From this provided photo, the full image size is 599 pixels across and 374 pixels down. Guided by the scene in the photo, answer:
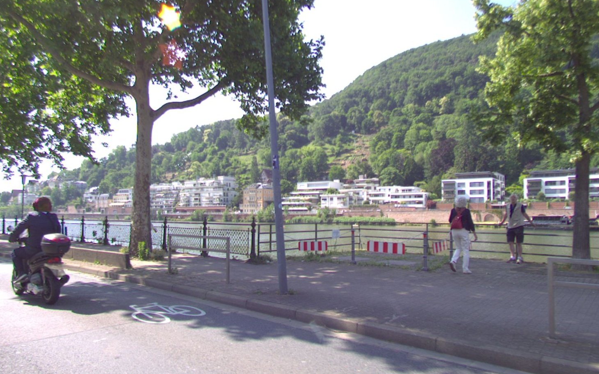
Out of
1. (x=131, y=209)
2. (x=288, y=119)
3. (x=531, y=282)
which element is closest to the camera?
(x=531, y=282)

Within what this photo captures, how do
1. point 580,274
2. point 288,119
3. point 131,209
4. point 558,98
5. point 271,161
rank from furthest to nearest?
point 288,119 > point 131,209 > point 558,98 > point 580,274 > point 271,161

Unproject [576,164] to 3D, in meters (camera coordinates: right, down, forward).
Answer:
(6.65, -0.51, 10.16)

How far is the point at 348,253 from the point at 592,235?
257 inches

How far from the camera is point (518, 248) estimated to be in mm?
11433

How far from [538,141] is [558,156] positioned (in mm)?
753

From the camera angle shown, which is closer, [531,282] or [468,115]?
[531,282]

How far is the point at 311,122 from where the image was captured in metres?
14.7

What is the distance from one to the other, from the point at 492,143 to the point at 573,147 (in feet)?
5.60

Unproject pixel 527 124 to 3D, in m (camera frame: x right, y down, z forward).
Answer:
(6.04, -1.62, 11.20)

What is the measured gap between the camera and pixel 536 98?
12197mm

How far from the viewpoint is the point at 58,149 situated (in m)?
27.2

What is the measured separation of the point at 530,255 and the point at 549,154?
2.74 metres

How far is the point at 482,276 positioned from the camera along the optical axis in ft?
29.5

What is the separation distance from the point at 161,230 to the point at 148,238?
10.1 ft

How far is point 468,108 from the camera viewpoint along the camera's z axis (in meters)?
11.3

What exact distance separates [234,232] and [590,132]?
30.7 feet

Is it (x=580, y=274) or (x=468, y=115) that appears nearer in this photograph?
(x=580, y=274)

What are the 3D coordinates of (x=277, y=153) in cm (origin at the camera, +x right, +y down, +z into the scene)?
(-41, -57, 718)

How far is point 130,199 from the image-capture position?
1217cm

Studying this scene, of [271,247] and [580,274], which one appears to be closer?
[580,274]

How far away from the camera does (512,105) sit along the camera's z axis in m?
11.8

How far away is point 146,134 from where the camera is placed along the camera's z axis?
1234 centimetres
